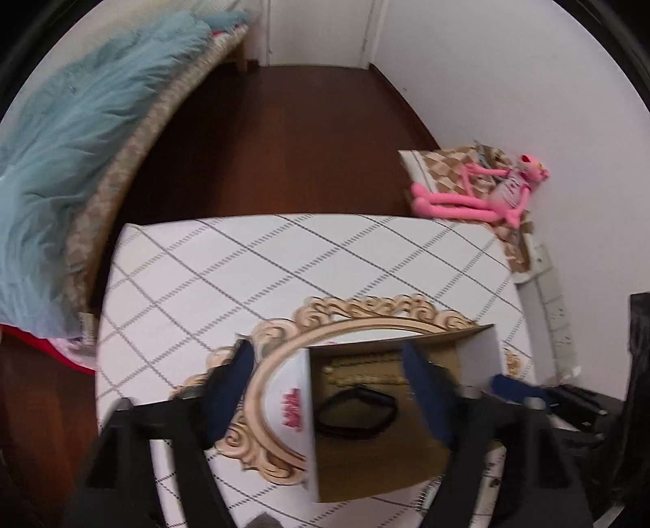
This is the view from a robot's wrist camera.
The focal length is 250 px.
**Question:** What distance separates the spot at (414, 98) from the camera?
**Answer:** 1.157m

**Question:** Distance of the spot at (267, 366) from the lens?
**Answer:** 0.226m

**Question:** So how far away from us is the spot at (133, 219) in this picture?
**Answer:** 0.774m

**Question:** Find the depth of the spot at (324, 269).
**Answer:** 0.276m

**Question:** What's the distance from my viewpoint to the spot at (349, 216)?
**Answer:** 0.311m

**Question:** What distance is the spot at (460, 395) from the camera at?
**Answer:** 0.079m

